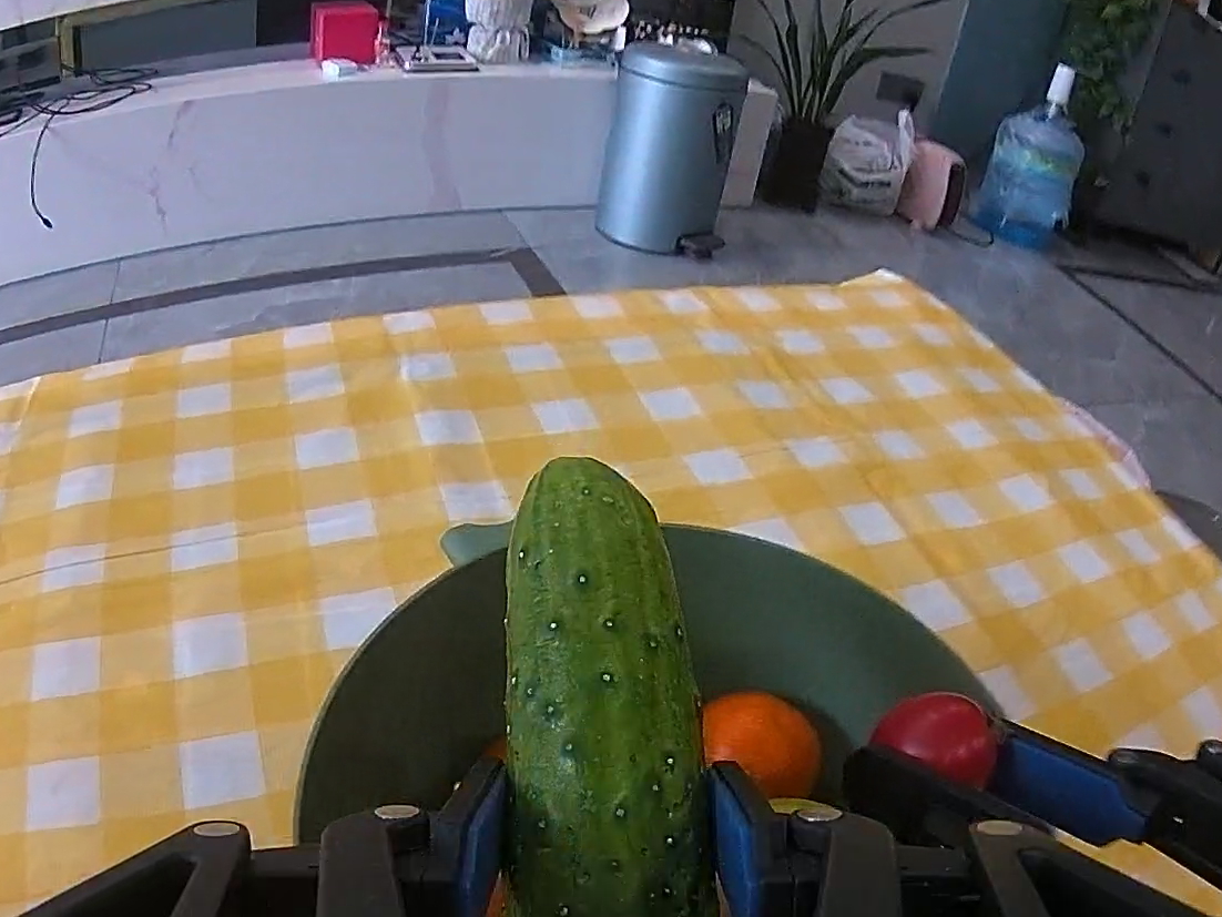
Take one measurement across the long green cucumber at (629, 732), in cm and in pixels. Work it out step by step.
Real size: about 3.3 cm
Edge pixels: (506, 732), (701, 733)
Size in pixels = sqrt((701 - 506)^2 + (733 - 732)^2) = 195 px
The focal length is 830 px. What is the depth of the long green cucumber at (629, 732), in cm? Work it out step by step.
Distance = focal length * real size / size in pixels = 830 * 3.3 / 195 = 14.0 cm
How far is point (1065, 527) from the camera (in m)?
0.431
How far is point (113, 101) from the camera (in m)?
1.146
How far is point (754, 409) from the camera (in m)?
0.457
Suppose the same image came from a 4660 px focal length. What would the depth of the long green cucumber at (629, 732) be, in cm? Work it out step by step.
Distance = focal length * real size / size in pixels = 4660 * 3.3 / 195 = 78.9 cm
